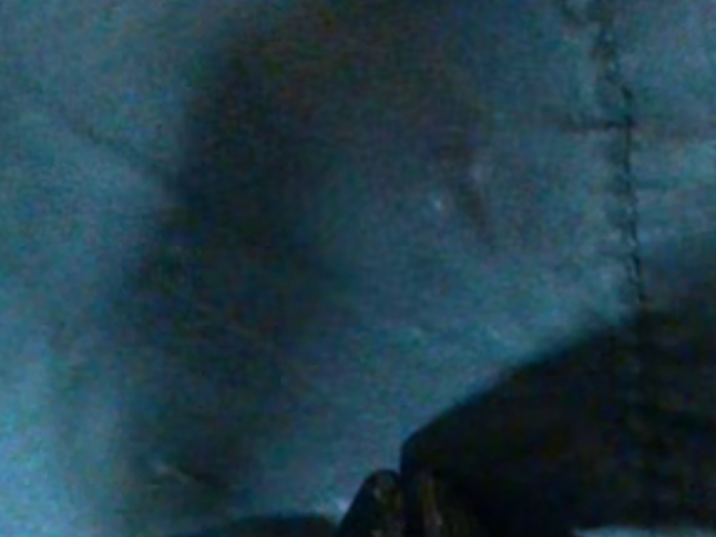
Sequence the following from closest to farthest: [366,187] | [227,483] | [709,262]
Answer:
[709,262] < [366,187] < [227,483]

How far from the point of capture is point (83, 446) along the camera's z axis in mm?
133

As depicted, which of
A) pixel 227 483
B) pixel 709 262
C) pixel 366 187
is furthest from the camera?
pixel 227 483

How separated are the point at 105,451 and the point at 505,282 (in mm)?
75

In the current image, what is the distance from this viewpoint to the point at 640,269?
0.07m

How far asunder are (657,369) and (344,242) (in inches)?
1.54

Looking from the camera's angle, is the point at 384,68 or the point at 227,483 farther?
the point at 227,483

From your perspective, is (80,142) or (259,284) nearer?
(259,284)

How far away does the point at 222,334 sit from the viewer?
11.2 centimetres

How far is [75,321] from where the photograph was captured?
0.13 m

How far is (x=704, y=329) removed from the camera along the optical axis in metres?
0.07

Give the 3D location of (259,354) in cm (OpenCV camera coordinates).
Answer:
(-1.2, 1.1, 10.8)

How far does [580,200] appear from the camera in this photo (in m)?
0.08

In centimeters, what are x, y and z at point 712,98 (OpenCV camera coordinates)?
(3.2, -1.5, 6.9)

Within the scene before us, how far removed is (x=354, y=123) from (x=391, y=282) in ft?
0.06

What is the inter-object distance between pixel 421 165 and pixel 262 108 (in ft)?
0.08

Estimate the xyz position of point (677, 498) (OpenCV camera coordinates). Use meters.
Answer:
(0.030, 0.022, 0.075)

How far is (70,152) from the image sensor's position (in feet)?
0.42

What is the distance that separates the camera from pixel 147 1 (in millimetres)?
114

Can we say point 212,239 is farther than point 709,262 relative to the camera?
Yes

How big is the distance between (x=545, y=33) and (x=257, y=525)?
0.245ft

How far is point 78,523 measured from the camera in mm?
135

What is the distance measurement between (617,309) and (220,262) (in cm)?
5.6
